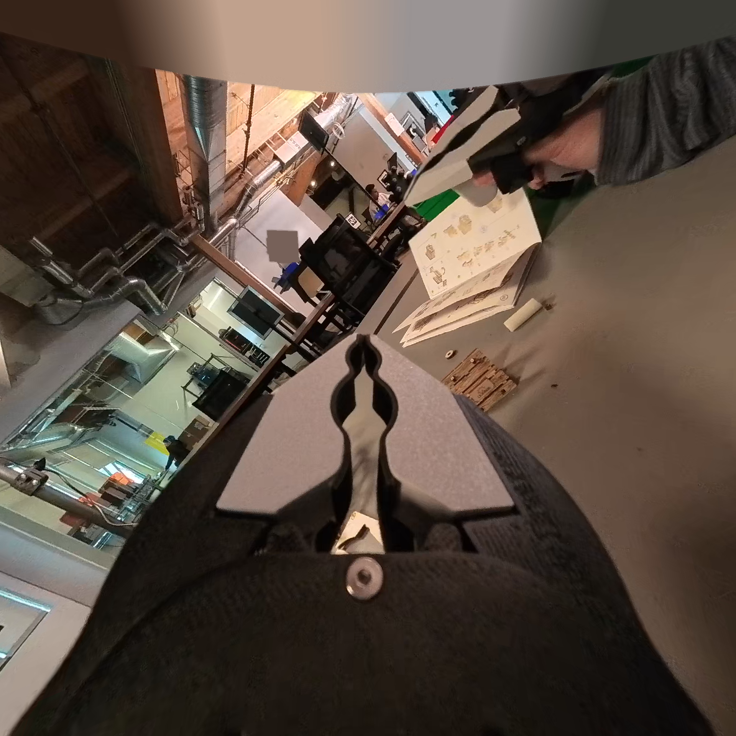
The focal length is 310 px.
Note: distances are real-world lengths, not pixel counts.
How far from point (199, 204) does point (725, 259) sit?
510.7cm

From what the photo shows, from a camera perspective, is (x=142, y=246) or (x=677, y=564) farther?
(x=142, y=246)

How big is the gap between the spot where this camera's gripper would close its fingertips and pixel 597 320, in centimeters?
13.9

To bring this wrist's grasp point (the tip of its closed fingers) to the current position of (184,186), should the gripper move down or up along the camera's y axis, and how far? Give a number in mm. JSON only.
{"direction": "up", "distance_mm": 2394}

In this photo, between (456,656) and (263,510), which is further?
(263,510)

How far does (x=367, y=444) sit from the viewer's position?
0.305m

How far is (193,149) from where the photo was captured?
3.489 metres

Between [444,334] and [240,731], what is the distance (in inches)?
12.67

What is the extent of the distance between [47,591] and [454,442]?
5824 mm

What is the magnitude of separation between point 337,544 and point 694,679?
19.1 centimetres

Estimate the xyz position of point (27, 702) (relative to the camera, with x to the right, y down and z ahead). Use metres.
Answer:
(-2.854, 2.806, 2.588)

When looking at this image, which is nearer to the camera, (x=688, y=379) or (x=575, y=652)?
(x=575, y=652)

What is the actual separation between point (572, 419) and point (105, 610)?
0.582 feet

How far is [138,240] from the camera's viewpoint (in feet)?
14.704

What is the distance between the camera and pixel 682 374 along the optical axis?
128 mm

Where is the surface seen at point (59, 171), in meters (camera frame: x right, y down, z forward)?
(-3.129, -1.987, 3.129)

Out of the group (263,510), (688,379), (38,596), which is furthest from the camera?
(38,596)

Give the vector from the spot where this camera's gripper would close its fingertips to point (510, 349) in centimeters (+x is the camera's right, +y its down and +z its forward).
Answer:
(10.5, 0.1, 7.5)

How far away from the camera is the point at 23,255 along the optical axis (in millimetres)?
2975

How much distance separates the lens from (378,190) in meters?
4.767

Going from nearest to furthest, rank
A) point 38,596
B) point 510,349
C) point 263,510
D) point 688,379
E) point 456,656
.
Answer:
point 456,656 < point 263,510 < point 688,379 < point 510,349 < point 38,596

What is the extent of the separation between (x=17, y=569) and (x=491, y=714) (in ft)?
19.116

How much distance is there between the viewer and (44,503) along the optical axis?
14.529ft

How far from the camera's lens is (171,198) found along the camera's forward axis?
13.154 feet

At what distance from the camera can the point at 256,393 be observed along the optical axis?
8.146 feet

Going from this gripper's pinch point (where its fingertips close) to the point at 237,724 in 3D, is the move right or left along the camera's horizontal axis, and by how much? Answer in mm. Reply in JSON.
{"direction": "left", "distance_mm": 16}

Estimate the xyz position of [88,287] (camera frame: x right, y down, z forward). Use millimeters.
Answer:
(-3511, -1013, 3877)
